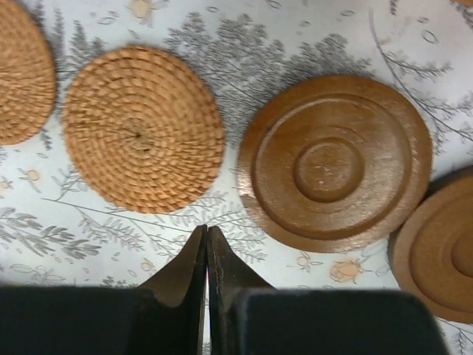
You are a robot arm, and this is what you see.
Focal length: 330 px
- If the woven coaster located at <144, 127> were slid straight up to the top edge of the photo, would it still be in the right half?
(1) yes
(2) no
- 2
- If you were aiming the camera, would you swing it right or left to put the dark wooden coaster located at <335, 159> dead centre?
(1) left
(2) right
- 2
